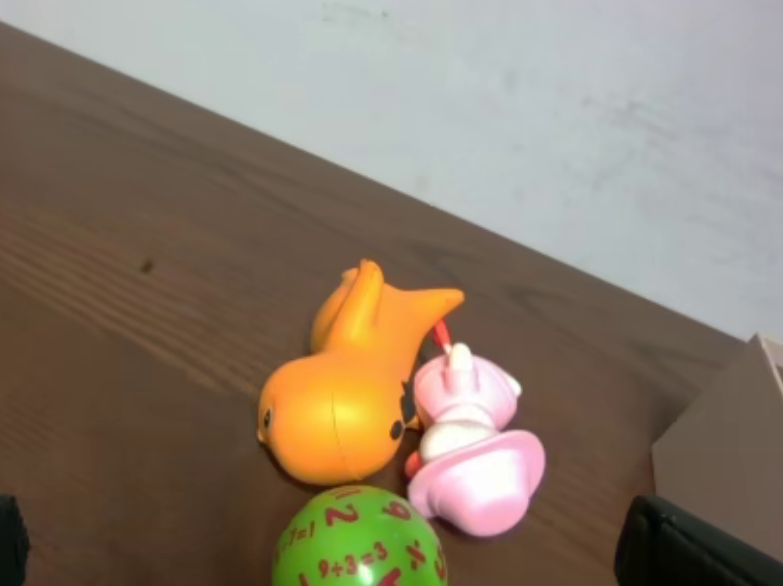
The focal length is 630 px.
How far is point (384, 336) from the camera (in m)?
0.318
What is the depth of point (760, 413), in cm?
31.8
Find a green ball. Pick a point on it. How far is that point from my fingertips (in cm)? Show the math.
Where the fingertips would meet: pixel (306, 530), depth: about 9.5 cm
Green ball: pixel (359, 569), depth: about 21.3 cm
Forward = object depth - fingertip depth = 21.3 - 9.5 = 11.8 cm
Right of the fingertips: about 1.7 cm
Down from the fingertips: about 5.5 cm
Distance = sqrt(forward^2 + right^2 + down^2) = sqrt(11.8^2 + 1.7^2 + 5.5^2) = 13.1 cm
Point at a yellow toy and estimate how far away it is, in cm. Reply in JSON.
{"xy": [330, 430], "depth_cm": 27.5}
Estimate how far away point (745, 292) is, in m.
0.566
